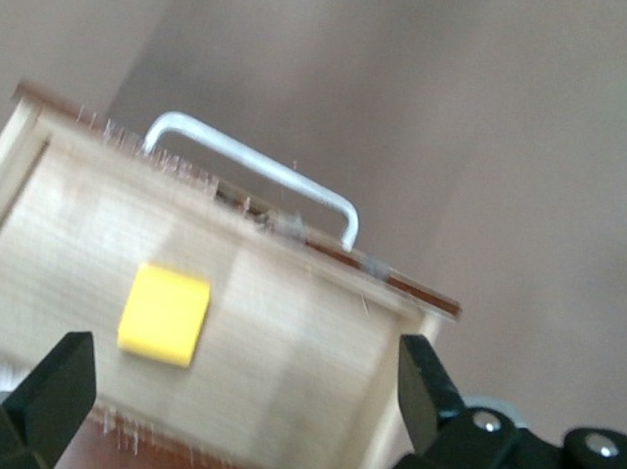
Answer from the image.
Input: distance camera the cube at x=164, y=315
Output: Roughly 34.1 cm.
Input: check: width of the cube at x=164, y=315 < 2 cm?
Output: nope
